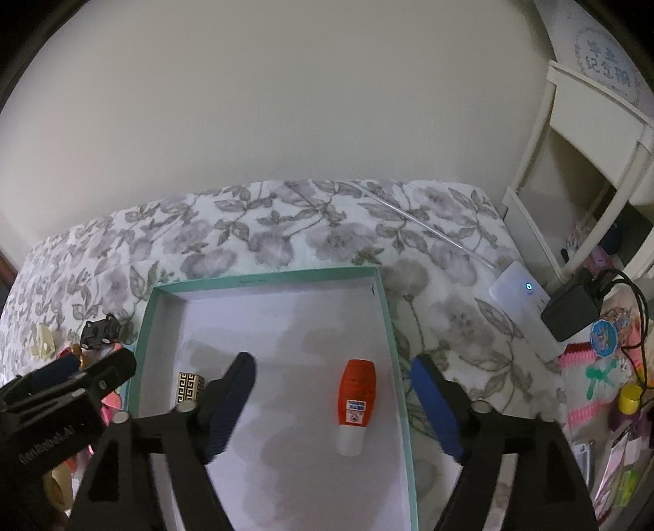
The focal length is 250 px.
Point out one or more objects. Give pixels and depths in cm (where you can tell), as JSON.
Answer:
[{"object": "gold-and-black patterned case", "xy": [190, 388], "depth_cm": 17.5}, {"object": "orange-and-white bottle", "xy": [354, 402], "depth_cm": 16.7}, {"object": "black charger", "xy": [572, 311]}, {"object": "shelf", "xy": [572, 163]}]

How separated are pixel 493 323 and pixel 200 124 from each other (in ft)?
1.500

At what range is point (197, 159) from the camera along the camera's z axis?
31.5 centimetres

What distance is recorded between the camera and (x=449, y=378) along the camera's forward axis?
0.637 ft

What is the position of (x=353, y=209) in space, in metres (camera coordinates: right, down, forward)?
(0.028, -0.100, 0.309)

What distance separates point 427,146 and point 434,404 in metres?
0.360

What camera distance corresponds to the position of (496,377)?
19.0 cm

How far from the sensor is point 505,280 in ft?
0.714

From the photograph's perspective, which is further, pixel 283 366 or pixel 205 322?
pixel 205 322

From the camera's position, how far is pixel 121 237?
30.6 cm

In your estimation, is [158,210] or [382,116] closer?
[382,116]

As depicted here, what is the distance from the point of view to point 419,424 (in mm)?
175

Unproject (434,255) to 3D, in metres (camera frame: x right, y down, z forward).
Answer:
(0.117, -0.037, 0.268)

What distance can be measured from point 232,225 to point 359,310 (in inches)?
7.70

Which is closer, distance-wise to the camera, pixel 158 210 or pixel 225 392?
pixel 225 392

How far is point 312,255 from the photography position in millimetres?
269

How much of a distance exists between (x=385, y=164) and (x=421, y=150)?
0.200ft

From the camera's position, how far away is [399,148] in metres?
0.317
